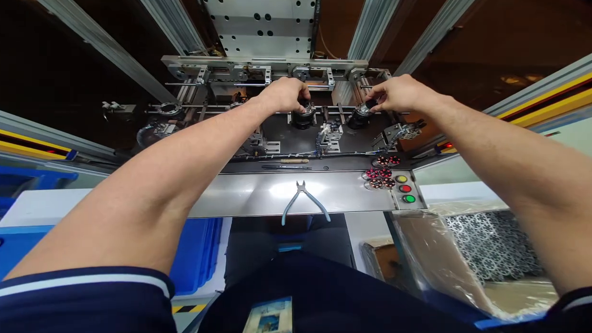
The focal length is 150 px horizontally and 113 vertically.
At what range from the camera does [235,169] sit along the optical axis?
0.430 meters

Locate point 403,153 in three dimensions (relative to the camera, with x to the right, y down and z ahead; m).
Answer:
(0.347, -0.053, 0.471)

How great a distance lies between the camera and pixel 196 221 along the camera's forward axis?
2.623ft

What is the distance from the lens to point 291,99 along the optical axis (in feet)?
0.991

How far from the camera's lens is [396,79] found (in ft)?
1.002

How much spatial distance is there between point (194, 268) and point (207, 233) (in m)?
0.203

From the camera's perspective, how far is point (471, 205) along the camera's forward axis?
1.379 ft

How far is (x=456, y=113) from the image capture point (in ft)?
0.758

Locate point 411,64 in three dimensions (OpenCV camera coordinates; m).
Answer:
(0.404, -0.469, 0.511)

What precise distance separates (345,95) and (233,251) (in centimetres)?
129.5

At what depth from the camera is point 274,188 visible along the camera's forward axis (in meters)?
0.675

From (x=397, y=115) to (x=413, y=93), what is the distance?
259mm

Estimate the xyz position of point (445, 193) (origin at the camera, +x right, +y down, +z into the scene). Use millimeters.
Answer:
(850, 205, 808)

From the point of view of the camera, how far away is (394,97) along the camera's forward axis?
0.310 m

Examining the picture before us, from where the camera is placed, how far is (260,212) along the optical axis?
657 millimetres

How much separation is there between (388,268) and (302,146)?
1.055m
